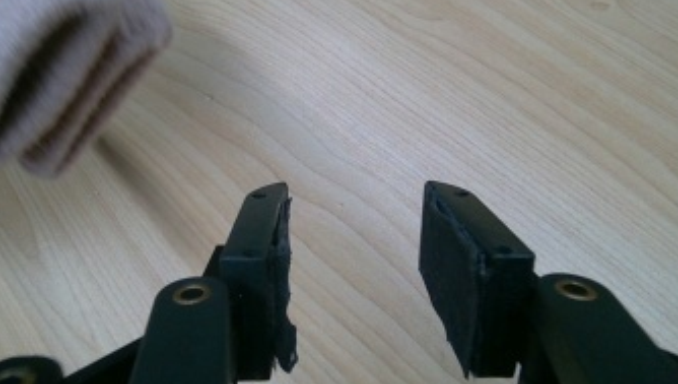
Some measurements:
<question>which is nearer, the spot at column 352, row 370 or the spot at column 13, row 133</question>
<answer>The spot at column 13, row 133</answer>
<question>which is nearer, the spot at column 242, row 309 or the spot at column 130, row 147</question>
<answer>The spot at column 242, row 309</answer>
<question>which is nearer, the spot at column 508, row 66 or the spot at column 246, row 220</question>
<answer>The spot at column 246, row 220</answer>
